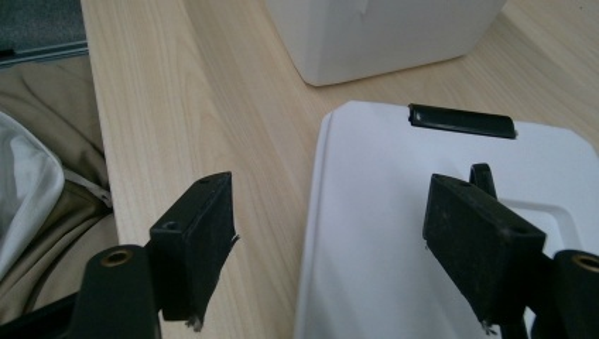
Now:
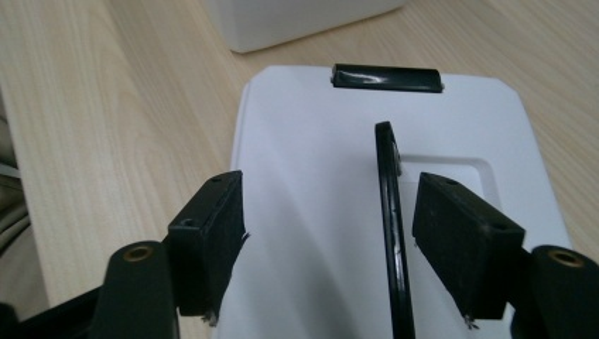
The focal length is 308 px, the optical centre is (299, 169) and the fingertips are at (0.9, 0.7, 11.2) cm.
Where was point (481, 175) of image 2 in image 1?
[559, 223]
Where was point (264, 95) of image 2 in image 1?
[346, 127]
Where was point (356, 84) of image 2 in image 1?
[433, 124]
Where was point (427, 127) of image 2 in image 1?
[503, 171]
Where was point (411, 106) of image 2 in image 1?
[486, 149]
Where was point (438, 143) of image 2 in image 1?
[513, 187]
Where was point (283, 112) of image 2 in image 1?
[364, 145]
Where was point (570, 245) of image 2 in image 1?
out of view
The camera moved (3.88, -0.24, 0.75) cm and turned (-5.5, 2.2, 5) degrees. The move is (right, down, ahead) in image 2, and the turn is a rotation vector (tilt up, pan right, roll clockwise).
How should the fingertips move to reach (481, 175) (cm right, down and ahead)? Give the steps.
Match in image 1: (559, 223)
Lens distortion: small
Corrected for the turn = (559, 223) rotated by (5.5, -2.2, -5) degrees = (540, 170)
Shift in x = 540 - 481 = 59 px
Pixels from centre = 540 - 299 = 241 px
Depth = (focal length * move right - pixels from centre * move ahead) / shift = (308 * 3.88 - 241 * 0.75) / 59 = (1195.04 - 180.75) / 59 = 1014.29 / 59 = 17.2 cm
Right of the camera = (x - centre x) * depth / focal length = (481 - 299) * 17.2 / 308 = 10.2 cm
Down from the camera = (y - centre y) * depth / focal length = (175 - 169) * 17.2 / 308 = 0.3 cm
From the fingertips = (right, down, depth) - fingertips = (10.2, 0.3, 17.2) - (0.9, 0.7, 11.2) = (9.3, -0.4, 6.0) cm
Between the fingers? no
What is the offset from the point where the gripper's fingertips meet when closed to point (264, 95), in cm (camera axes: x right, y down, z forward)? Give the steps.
Match in image 1: (346, 127)
Lens distortion: small
Corrected for the turn = (346, 127) rotated by (5.5, -2.2, -5) degrees = (330, 93)
Shift in x = 330 - 264 = 66 px
Pixels from centre = 330 - 299 = 31 px
Depth = (focal length * move right - pixels from centre * move ahead) / shift = (308 * 3.88 - 31 * 0.75) / 66 = (1195.04 - 23.25) / 66 = 1171.79 / 66 = 17.8 cm
Right of the camera = (x - centre x) * depth / focal length = (264 - 299) * 17.8 / 308 = -2.0 cm
Down from the camera = (y - centre y) * depth / focal length = (95 - 169) * 17.8 / 308 = -4.3 cm
From the fingertips = (right, down, depth) - fingertips = (-2.0, -4.3, 17.8) - (0.9, 0.7, 11.2) = (-2.9, -5.0, 6.6) cm
Between the fingers? no
